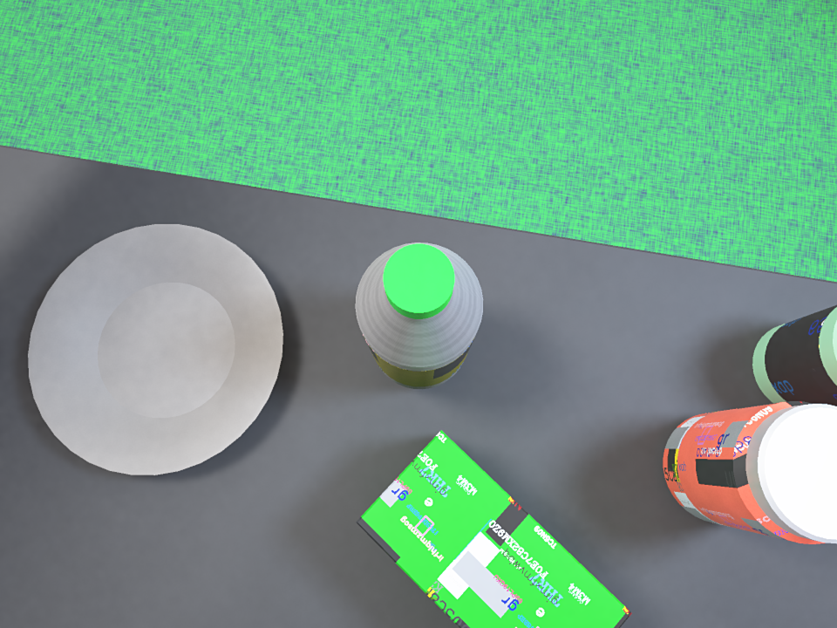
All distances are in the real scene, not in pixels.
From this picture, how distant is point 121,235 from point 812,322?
0.420 m

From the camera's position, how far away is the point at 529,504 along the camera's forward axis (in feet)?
1.300

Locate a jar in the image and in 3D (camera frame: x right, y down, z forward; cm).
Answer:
(759,469), at (15.3, 7.0, 28.8)

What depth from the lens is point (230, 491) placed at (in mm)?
399

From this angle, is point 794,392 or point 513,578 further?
point 794,392

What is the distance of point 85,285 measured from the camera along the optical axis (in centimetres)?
41.2

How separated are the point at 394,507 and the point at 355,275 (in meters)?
0.164

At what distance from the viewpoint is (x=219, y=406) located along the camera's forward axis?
0.402 meters

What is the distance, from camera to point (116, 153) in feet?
4.159

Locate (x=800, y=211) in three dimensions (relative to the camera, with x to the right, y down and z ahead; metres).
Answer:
(0.736, -0.197, 1.235)

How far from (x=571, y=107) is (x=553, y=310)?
979 mm

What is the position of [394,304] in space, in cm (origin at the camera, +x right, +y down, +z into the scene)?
(-1.0, -0.4, 26.9)

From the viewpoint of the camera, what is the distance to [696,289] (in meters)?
0.425

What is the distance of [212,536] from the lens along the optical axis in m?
0.393

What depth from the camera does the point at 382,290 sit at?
0.291 metres

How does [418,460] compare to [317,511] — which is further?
[317,511]

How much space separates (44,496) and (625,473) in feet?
1.189

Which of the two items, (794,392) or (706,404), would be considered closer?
(794,392)

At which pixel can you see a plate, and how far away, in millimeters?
(155, 349), 414 millimeters
